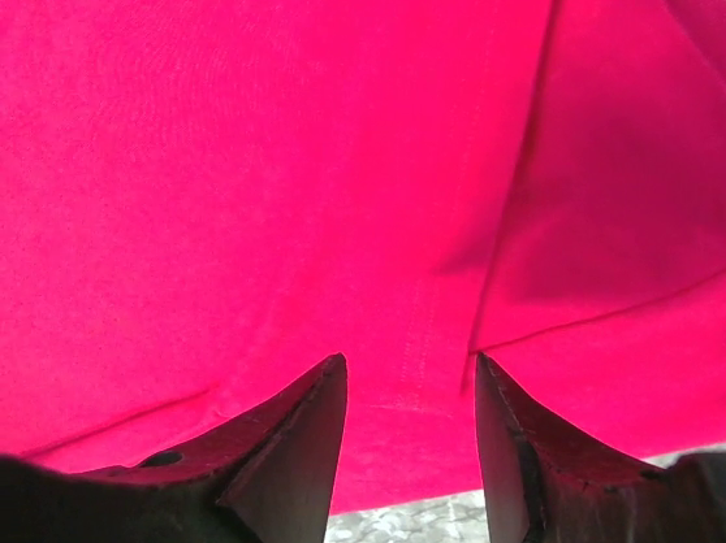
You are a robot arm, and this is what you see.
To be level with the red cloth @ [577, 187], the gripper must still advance four centimetres.
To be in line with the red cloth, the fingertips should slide five centimetres right.
